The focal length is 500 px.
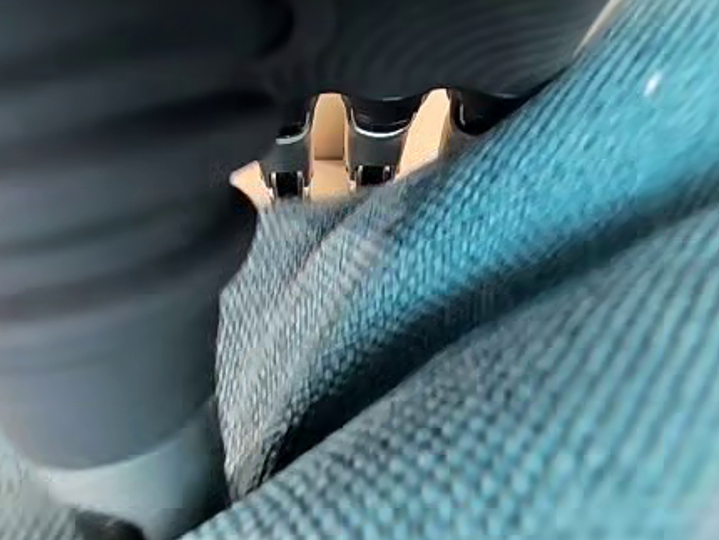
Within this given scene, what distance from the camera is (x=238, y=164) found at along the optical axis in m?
0.064

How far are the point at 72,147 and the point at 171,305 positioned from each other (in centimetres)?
2.8

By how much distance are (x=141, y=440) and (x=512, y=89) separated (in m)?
0.099

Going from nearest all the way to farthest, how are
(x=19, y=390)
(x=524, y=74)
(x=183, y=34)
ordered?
(x=183, y=34), (x=19, y=390), (x=524, y=74)

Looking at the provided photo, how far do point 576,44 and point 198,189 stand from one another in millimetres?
80

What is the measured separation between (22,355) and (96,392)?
0.014m

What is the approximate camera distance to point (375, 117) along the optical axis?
15.4 cm

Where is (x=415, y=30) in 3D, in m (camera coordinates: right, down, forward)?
(0.008, -0.036, 0.077)

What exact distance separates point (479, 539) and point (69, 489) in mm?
76

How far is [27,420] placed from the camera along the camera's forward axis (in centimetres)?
7.7

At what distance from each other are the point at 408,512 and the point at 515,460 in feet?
0.060

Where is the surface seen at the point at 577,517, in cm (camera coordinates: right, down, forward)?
(3.1, 3.5, 7.2)

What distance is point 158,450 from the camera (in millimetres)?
92

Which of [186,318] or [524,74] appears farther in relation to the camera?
[524,74]

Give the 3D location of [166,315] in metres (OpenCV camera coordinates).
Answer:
(-0.028, 0.007, 0.072)

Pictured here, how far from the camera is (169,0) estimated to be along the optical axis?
39mm

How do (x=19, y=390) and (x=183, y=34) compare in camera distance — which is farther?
(x=19, y=390)

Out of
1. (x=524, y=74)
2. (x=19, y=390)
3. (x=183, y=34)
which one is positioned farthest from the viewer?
(x=524, y=74)

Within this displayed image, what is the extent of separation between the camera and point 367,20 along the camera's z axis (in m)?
0.066

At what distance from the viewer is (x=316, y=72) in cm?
7.6

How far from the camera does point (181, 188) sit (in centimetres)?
6.0

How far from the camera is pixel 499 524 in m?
0.073
